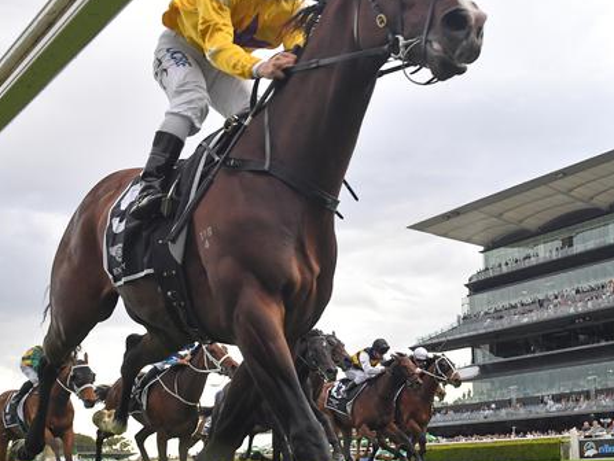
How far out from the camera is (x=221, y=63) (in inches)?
167

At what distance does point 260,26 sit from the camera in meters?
4.90

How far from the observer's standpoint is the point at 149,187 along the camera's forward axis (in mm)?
4875

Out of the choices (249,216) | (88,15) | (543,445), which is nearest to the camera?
(88,15)

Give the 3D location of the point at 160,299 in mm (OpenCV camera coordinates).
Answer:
(-862, 407, 4782)

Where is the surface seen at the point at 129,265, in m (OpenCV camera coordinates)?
(-1.07, 0.21, 4.93)

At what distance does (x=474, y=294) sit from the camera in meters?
68.2

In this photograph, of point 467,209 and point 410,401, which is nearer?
point 410,401

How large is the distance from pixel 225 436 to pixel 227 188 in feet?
4.62

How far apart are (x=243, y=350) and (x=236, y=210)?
71cm

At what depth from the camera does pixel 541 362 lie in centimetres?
5888

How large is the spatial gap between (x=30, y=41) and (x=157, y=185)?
8.81 feet

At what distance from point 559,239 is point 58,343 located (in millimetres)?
60038

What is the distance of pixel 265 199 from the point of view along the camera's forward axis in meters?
4.03

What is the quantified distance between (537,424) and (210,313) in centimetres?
5567

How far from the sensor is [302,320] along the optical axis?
410 cm

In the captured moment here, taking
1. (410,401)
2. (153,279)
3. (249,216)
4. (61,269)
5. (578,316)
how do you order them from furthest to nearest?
(578,316) > (410,401) > (61,269) > (153,279) > (249,216)

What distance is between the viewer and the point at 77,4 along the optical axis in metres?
1.98

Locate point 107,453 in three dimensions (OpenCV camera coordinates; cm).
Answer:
(-1602, 1796, 6523)

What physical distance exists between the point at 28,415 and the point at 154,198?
10.4 metres

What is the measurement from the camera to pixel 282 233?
3904 millimetres

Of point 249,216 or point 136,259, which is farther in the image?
point 136,259
